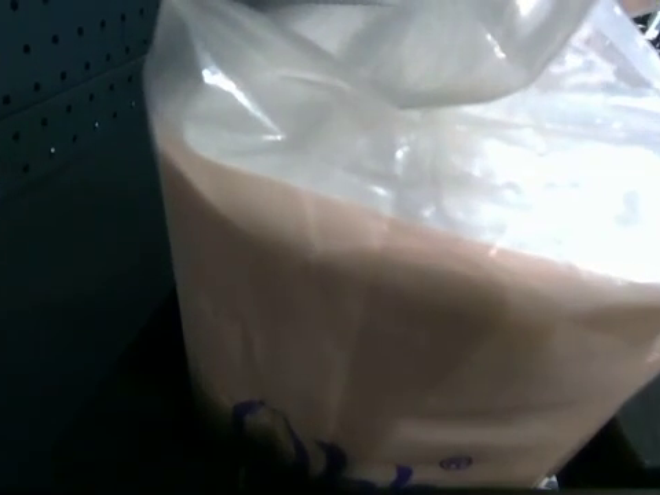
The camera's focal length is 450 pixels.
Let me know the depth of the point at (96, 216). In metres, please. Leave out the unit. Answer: 0.321
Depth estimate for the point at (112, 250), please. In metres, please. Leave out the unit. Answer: 0.302
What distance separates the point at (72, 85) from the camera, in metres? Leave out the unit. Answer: 0.336
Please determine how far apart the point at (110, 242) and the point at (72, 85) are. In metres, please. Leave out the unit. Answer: 0.126
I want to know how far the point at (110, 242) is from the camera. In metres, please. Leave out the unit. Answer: 0.307
